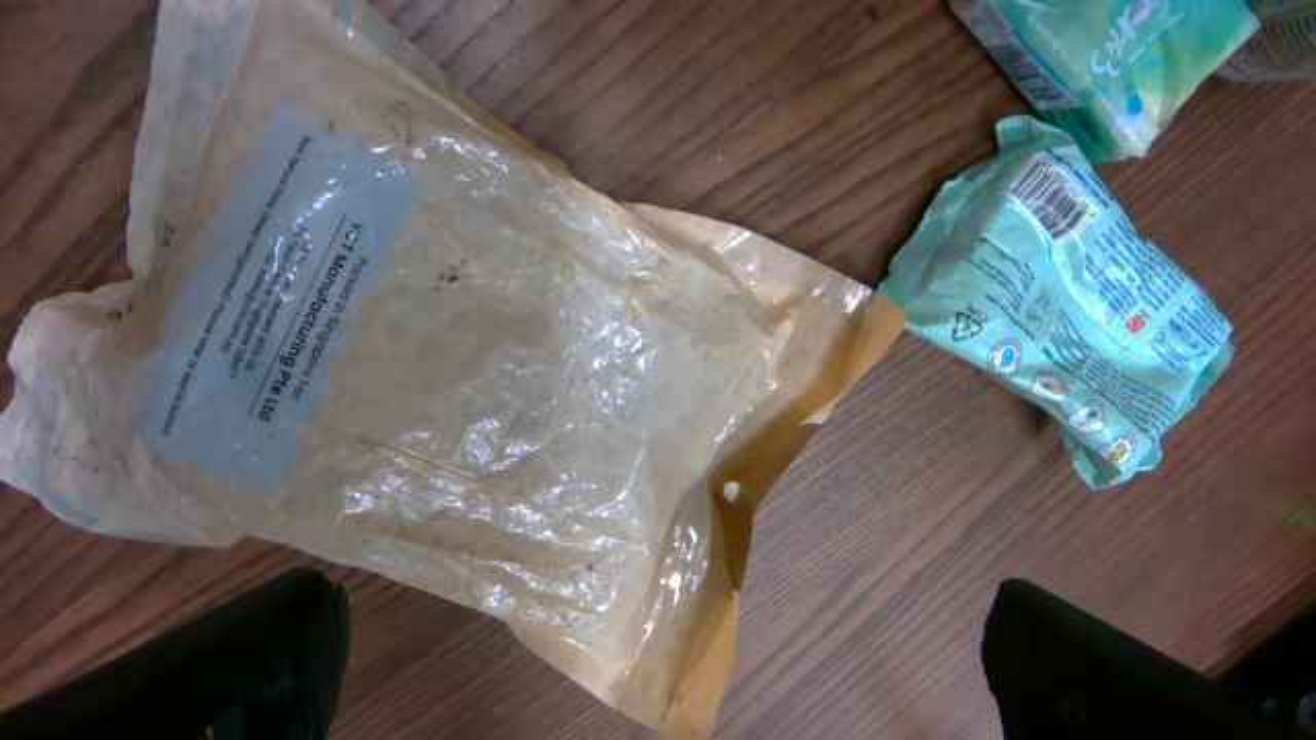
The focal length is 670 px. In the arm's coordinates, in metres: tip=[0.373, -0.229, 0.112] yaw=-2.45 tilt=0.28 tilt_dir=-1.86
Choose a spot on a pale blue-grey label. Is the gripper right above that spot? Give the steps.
Pale blue-grey label: pixel (303, 233)
Spot straight below the gripper: (583, 410)
Gap right in the image ≈ -0.059 m
Gap up in the image ≈ 0.046 m
Image right, in the arm's axes = (cos(yaw), sin(yaw)) = (cos(-2.45), sin(-2.45)) = (-0.770, -0.638)
Image up, in the arm's axes = (-sin(yaw), cos(yaw)) = (0.638, -0.770)
Move = gap right × image right + gap up × image up = -0.059 × (-0.770, -0.638) + 0.046 × (0.638, -0.770) = (0.075, 0.002) m
Goal = tip + move = (0.373, -0.229) + (0.075, 0.002) = (0.448, -0.227) m
Length of the move = √(0.075² + 0.002²) = 0.075 m
Lined up (within 0.02 m)? 0.075 ≥ 0.02, so no
